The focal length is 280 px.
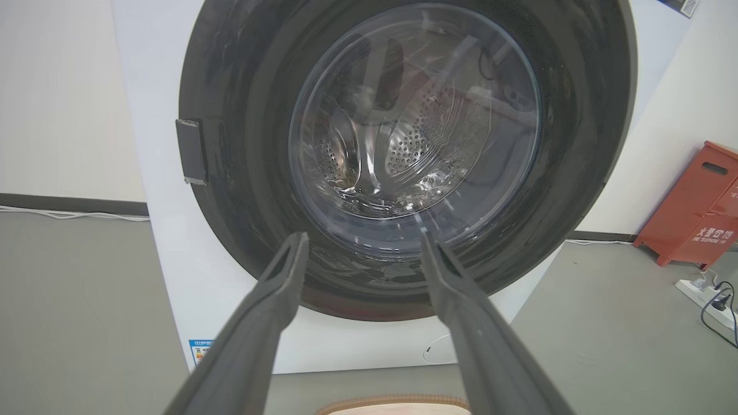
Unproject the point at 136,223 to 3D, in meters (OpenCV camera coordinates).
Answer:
(-0.717, 0.079, 0.840)

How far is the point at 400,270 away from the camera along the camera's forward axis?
0.388m

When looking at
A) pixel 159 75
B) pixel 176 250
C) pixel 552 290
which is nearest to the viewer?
pixel 159 75

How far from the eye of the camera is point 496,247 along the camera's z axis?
1.239ft

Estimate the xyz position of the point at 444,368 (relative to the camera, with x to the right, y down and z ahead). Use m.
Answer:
(0.166, 0.370, 0.597)

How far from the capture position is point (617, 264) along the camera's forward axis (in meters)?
0.996

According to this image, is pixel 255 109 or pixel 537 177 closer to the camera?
pixel 255 109

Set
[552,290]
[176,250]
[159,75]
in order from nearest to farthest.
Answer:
[159,75] < [176,250] < [552,290]

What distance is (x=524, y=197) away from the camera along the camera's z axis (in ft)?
1.201

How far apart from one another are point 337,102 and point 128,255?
79.2 centimetres

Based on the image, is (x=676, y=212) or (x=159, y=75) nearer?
(x=159, y=75)

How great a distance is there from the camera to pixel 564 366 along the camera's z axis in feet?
2.029

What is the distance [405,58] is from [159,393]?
2.193 ft

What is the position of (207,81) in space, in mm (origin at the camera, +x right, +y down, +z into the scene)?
(-134, -98, 229)

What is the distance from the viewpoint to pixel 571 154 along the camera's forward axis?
32.1 centimetres

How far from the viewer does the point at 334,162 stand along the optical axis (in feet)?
1.125

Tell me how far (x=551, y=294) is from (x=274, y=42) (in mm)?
953

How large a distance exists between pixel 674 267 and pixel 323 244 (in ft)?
4.793

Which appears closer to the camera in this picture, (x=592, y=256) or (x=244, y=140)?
(x=244, y=140)

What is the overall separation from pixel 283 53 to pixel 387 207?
0.230 m

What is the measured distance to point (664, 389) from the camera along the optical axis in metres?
0.590

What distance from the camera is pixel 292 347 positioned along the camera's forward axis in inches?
18.63

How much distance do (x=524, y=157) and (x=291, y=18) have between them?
309 mm
